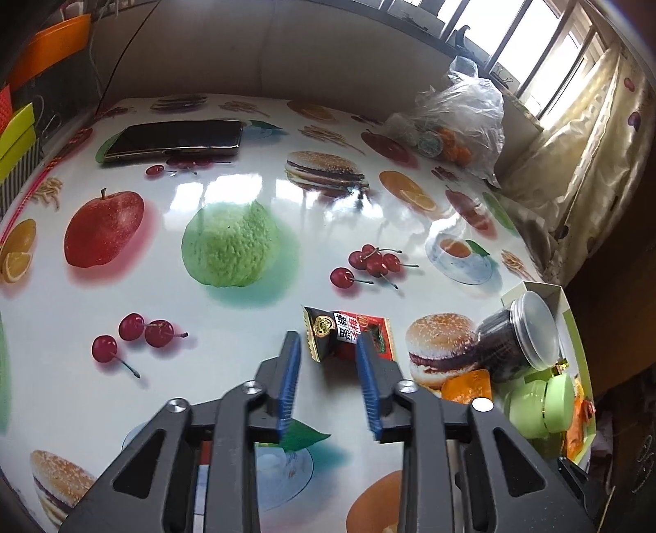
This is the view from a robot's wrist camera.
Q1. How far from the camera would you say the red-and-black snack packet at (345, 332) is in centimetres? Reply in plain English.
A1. Approximately 13.9 cm.

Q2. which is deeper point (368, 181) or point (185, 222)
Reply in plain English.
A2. I'd go with point (368, 181).

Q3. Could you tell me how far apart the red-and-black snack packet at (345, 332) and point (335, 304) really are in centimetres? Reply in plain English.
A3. Somewhere around 3.5 cm.

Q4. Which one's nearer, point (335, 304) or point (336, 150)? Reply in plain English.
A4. The closer one is point (335, 304).

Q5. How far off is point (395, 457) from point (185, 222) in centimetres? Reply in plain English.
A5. They're about 22.1 cm apart.

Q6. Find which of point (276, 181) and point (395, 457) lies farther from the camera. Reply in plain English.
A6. point (276, 181)

